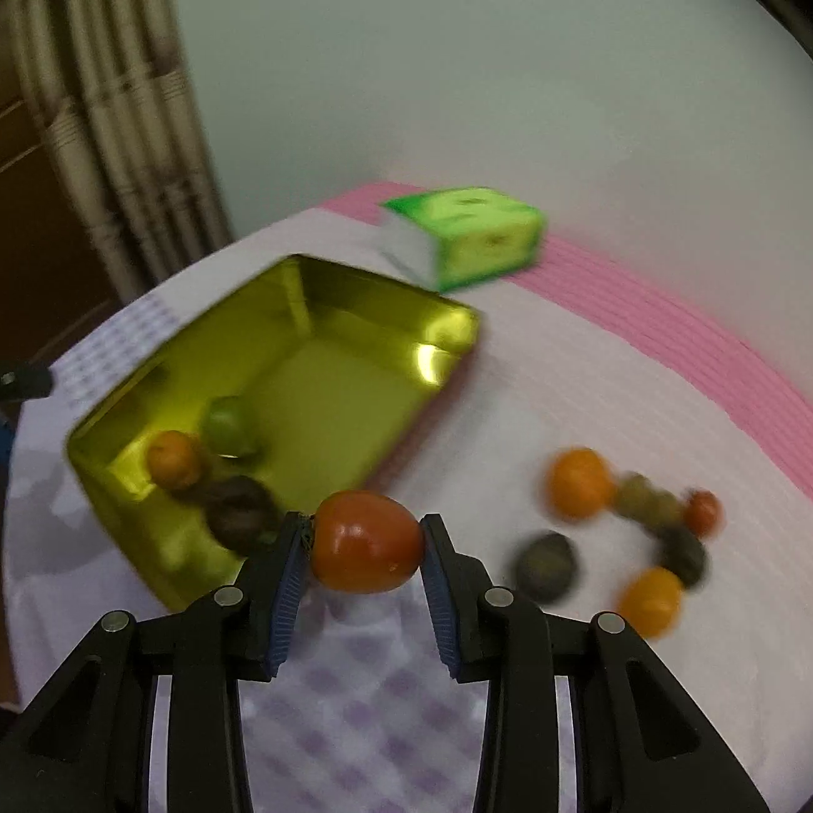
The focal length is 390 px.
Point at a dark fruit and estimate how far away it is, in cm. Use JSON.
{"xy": [545, 571], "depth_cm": 15.7}
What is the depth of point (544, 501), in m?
0.201
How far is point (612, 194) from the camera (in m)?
0.302
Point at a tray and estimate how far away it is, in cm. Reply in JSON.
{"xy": [340, 359], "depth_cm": 27.9}
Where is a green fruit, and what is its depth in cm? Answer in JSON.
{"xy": [229, 433], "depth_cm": 21.5}
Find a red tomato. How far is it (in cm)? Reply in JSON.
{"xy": [368, 540], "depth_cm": 10.3}
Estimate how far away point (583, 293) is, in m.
0.316
